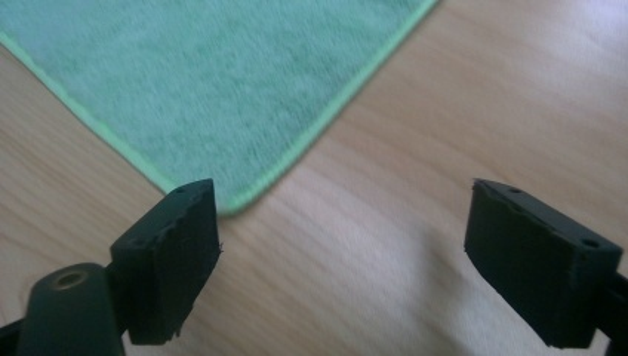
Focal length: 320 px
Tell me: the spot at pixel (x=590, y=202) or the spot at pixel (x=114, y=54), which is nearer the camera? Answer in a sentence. Between the spot at pixel (x=590, y=202) and the spot at pixel (x=114, y=54), the one more in the foreground is the spot at pixel (x=590, y=202).
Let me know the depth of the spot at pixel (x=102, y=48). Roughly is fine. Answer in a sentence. The spot at pixel (x=102, y=48) appears at a camera distance of 17 centimeters.
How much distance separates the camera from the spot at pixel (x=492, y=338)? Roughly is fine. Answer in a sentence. The distance between the lens and the spot at pixel (x=492, y=338) is 10 centimeters.
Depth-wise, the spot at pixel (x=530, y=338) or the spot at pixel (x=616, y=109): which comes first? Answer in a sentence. Of the spot at pixel (x=530, y=338) and the spot at pixel (x=616, y=109), the camera is closer to the spot at pixel (x=530, y=338).
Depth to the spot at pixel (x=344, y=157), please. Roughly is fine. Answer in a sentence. From the viewpoint of this photo, the spot at pixel (x=344, y=157) is 13 centimeters away.
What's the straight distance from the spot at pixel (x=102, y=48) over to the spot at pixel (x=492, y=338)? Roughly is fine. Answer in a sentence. Measured point to point, the spot at pixel (x=102, y=48) and the spot at pixel (x=492, y=338) are 21 centimeters apart.
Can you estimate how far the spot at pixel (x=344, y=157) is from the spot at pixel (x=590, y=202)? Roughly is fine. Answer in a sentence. Measured in 3D, the distance from the spot at pixel (x=590, y=202) to the spot at pixel (x=344, y=157) is 9 centimeters.
